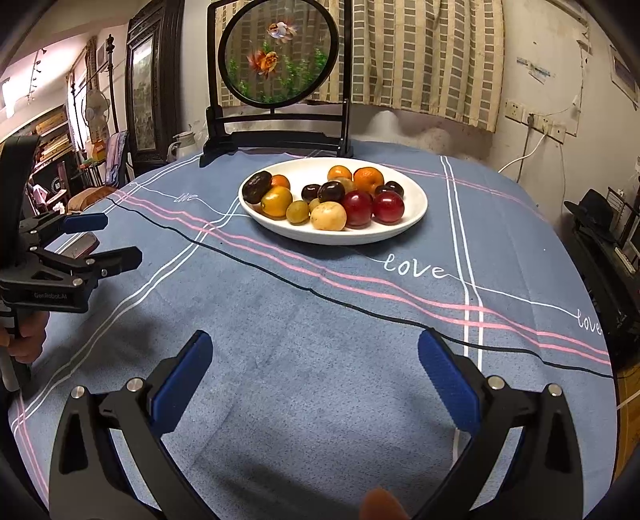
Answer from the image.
[request] Tell me the distance between the camera and pixel 131,257.
[1] 14.6cm
[2] 8.2cm
[3] 4.6cm
[4] 25.9cm
[reply] 1
[request] Camera distance of pixel 299,429?
[1] 2.8cm
[2] 12.5cm
[3] 6.0cm
[4] 1.4cm
[reply] 2
[request] Find the distance between pixel 299,429 and pixel 307,155.
[1] 77.8cm
[2] 111.6cm
[3] 54.2cm
[reply] 3
[request] I'd like to know the distance between pixel 314,309 and pixel 197,92.
[1] 90.8cm
[2] 49.3cm
[3] 167.4cm
[reply] 3
[request] what is the distance from camera to pixel 307,155 minus the distance to pixel 282,190
[1] 25.4cm
[2] 12.6cm
[3] 51.1cm
[4] 103.1cm
[reply] 1
[request] camera to pixel 314,309 longer than camera to pixel 197,92?
[1] No
[2] Yes
[reply] 1
[request] Pixel 203,75 is how far from the camera?
[1] 489.8cm
[2] 107.5cm
[3] 1045.9cm
[4] 229.4cm
[reply] 2
[request] How long would a straight line from pixel 131,257 to pixel 203,75 be?
[1] 158.5cm
[2] 236.0cm
[reply] 1
